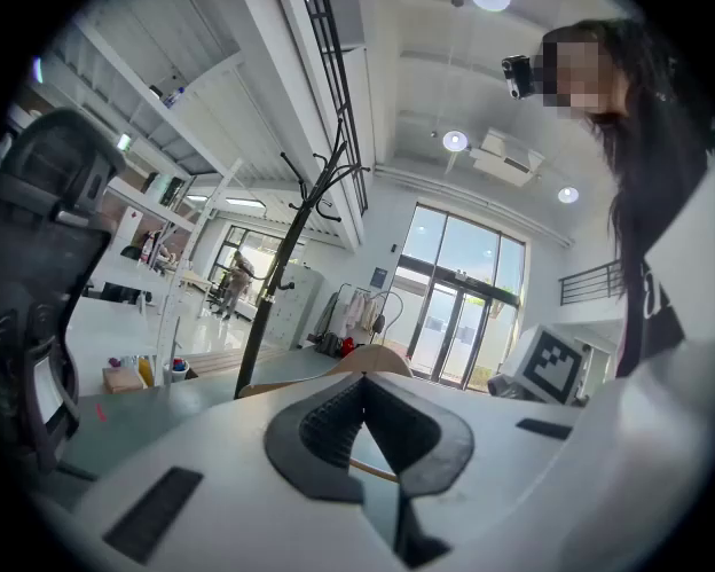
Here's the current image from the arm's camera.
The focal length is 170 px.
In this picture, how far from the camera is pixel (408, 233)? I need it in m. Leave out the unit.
4.32
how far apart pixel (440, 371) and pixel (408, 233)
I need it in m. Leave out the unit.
3.57
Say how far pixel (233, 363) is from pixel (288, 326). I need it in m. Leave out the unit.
1.83
